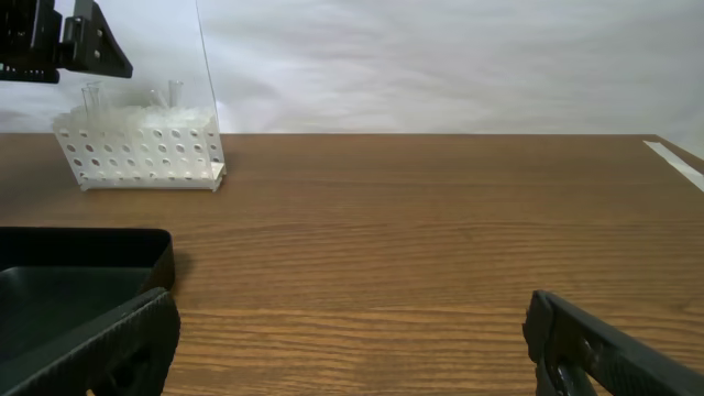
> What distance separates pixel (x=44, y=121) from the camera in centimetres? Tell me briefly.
Pixel (x=44, y=121) lies at roughly 61.2 cm from the camera.
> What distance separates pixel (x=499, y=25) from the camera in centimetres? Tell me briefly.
Pixel (x=499, y=25) lies at roughly 53.4 cm from the camera.
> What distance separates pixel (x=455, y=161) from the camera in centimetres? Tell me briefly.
Pixel (x=455, y=161) lies at roughly 54.7 cm from the camera.
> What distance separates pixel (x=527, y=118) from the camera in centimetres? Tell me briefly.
Pixel (x=527, y=118) lies at roughly 61.9 cm from the camera.
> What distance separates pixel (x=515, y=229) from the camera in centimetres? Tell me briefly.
Pixel (x=515, y=229) lies at roughly 40.7 cm from the camera.
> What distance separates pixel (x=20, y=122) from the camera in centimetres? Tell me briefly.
Pixel (x=20, y=122) lies at roughly 61.3 cm from the camera.
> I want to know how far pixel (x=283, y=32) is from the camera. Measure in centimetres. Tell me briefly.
The estimated depth of pixel (x=283, y=32) from the camera is 54.1 cm.
